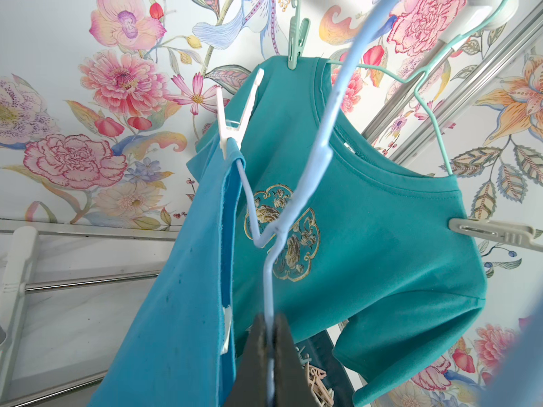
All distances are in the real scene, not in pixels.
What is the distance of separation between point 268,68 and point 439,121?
0.53 meters

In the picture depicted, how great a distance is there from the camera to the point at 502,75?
532 mm

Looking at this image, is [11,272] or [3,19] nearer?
[3,19]

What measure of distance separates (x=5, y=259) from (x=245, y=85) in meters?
0.53

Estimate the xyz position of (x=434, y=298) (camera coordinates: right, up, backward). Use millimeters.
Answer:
(175, -96, -248)

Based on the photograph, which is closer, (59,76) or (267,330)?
(267,330)

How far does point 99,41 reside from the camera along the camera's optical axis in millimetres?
326

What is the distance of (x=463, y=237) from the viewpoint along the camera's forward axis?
228 mm

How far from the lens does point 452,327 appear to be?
24.3cm

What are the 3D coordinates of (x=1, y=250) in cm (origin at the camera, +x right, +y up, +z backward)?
(-50.4, -8.2, -42.8)

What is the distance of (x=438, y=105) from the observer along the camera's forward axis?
0.60 metres

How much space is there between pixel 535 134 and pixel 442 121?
178 millimetres

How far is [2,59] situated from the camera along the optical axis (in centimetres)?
31.1

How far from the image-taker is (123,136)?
43.5 cm

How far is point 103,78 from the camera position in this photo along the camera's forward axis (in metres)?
0.36

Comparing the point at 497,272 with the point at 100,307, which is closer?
the point at 100,307

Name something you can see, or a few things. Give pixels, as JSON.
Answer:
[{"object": "white clothespin", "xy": [232, 134]}, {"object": "light blue wire hanger", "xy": [319, 159]}]

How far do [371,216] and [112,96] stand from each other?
442 millimetres
